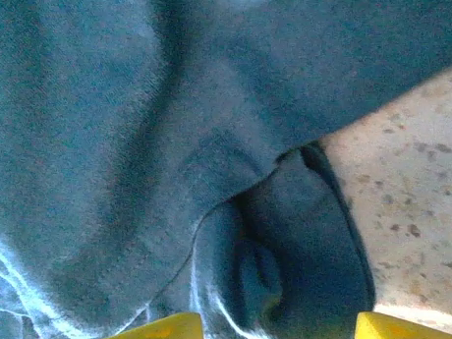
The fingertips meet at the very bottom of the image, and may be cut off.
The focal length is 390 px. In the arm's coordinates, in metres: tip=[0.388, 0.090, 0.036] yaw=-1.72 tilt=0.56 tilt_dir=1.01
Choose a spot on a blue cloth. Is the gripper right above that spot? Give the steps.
Blue cloth: pixel (145, 91)
Where the gripper would land: (302, 305)
Gap right in the picture ≈ -0.052 m
Gap up in the picture ≈ 0.058 m
Picture right, in the arm's axes = (cos(yaw), sin(yaw)) = (cos(-1.72), sin(-1.72)) = (-0.149, -0.989)
Picture up, in the arm's axes = (-sin(yaw), cos(yaw)) = (0.989, -0.149)
Move = gap right · picture right + gap up · picture up = -0.052 · (-0.149, -0.989) + 0.058 · (0.989, -0.149) = (0.065, 0.043) m
New position = tip + move = (0.388, 0.090) + (0.065, 0.043) = (0.453, 0.133) m
Length of the move = √(0.065² + 0.043²) = 0.078 m
Lined up (within 0.02 m)? 0.078 ≥ 0.02, so no
